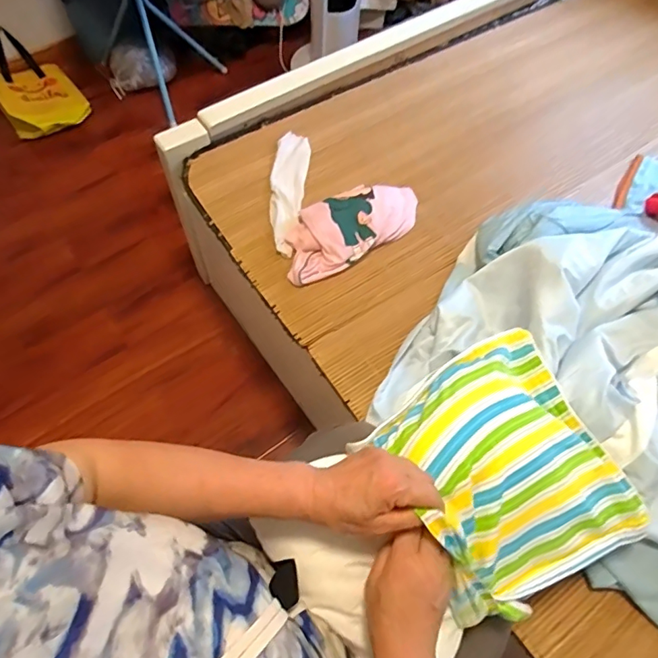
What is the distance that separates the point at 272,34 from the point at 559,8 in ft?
2.969

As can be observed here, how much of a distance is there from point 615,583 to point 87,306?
4.102 ft

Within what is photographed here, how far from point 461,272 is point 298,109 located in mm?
512

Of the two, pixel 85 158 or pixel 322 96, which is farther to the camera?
pixel 85 158

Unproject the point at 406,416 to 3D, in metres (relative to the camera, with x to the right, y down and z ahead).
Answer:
(0.087, 0.098, 0.556)

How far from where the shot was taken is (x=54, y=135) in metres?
1.557

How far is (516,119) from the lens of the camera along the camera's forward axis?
111.0cm

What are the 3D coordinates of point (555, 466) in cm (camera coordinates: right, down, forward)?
(26.1, 15.9, 57.0)

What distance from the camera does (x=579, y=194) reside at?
100.1 cm

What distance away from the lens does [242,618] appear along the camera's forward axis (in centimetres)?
32.1

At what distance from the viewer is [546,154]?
1.052 metres

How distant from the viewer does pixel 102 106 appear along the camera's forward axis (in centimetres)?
161.8

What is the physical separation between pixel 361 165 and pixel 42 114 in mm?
1168

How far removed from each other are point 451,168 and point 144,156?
0.961 meters

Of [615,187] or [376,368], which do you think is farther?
[615,187]

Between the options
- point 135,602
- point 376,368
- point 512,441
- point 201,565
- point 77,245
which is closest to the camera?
point 135,602

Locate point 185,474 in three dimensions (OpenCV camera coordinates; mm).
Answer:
(-124, 125, 426)

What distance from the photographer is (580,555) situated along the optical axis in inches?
22.90

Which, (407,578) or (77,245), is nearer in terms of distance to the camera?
(407,578)

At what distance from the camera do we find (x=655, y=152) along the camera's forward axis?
108.1 cm

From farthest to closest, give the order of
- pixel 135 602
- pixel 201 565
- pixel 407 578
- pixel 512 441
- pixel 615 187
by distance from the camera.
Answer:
pixel 615 187 > pixel 512 441 > pixel 407 578 > pixel 201 565 > pixel 135 602

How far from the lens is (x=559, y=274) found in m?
0.733

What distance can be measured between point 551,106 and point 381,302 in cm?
68.4
